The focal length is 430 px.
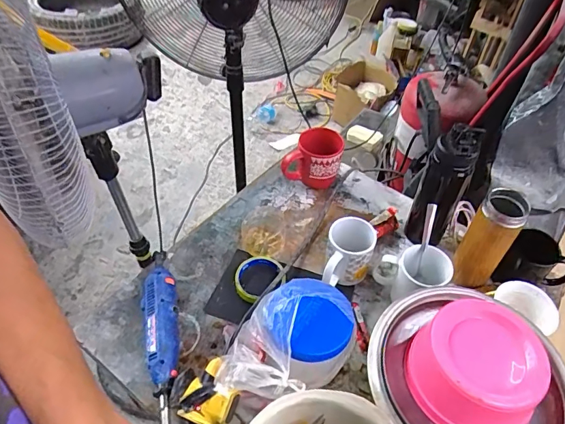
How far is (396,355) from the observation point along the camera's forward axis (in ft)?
1.806

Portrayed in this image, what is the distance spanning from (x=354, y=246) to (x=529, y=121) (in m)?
0.622

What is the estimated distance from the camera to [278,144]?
2.270 m

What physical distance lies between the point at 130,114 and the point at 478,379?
2.270 feet

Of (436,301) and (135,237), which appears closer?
(436,301)

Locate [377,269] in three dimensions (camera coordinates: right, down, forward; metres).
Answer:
(0.168, 0.102, 0.761)

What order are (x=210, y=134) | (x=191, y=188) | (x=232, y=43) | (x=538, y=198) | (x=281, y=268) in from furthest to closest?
(x=210, y=134) → (x=191, y=188) → (x=232, y=43) → (x=538, y=198) → (x=281, y=268)

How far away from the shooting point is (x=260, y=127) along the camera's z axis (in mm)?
2360

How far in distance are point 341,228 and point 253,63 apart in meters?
0.863

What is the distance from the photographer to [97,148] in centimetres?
85.7

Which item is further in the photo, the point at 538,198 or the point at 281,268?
the point at 538,198

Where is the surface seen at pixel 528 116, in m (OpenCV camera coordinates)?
(0.591, -0.230, 1.015)

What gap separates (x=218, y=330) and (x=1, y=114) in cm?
47.4

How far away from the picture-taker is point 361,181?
942 millimetres

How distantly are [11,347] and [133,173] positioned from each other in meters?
1.898

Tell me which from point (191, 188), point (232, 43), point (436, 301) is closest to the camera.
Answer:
point (436, 301)

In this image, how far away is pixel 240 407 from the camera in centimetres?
62.3

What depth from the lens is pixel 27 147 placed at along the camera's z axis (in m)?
0.706

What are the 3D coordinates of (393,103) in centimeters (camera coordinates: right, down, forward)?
(53.0, -51.4, 204.1)

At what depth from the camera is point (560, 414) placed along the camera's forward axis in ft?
1.711

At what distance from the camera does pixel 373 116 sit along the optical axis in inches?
79.51

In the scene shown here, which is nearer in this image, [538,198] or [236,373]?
[236,373]

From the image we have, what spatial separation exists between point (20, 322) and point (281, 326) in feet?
1.005
